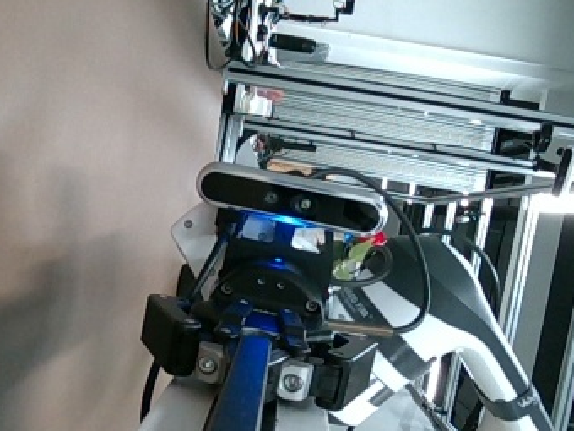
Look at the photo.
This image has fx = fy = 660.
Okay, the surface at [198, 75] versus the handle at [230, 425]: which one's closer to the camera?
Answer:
The handle at [230, 425] is closest.
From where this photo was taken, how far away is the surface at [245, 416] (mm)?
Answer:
Looks like 176 millimetres.
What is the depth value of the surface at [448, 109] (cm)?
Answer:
141.5 centimetres, roughly.
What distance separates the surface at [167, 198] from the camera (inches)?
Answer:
Approximately 36.7 inches.
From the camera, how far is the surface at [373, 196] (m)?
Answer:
Depth: 0.361 metres.
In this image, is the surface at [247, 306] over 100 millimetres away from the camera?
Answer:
Yes.
